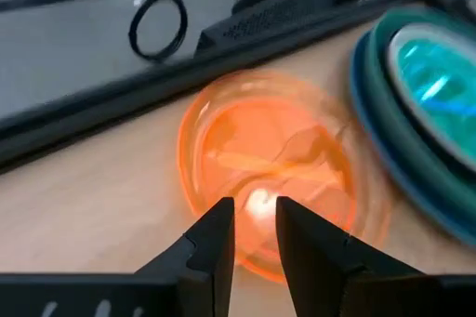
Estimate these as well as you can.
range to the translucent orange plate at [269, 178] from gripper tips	102 mm
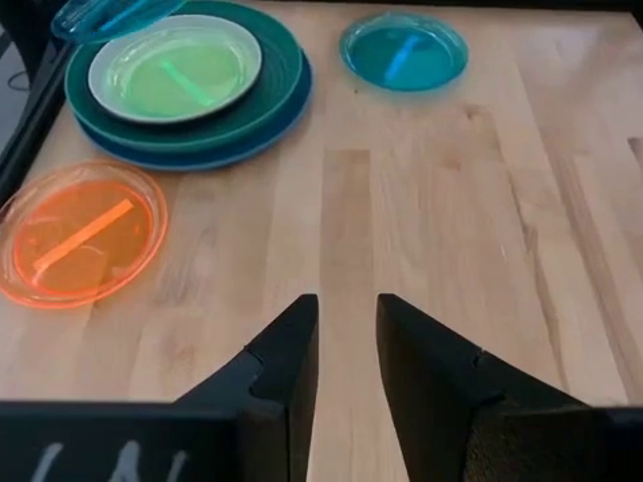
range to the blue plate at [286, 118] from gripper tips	371 mm
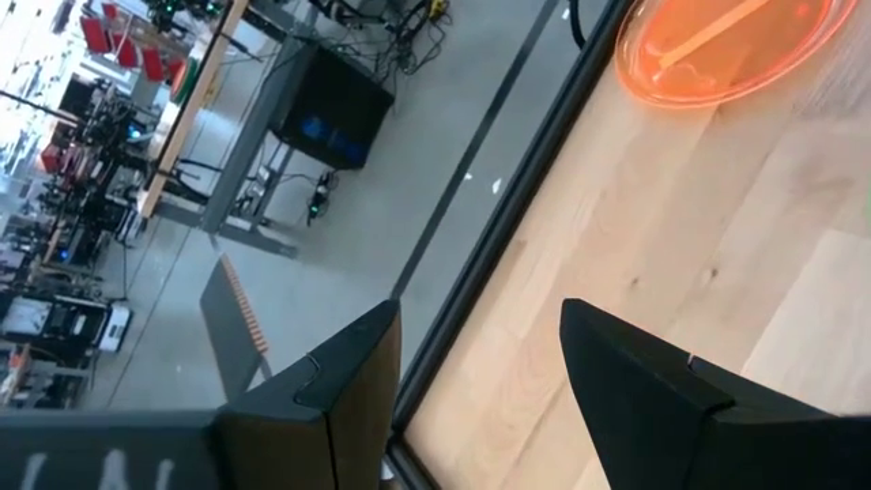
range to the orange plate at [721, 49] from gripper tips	341 mm
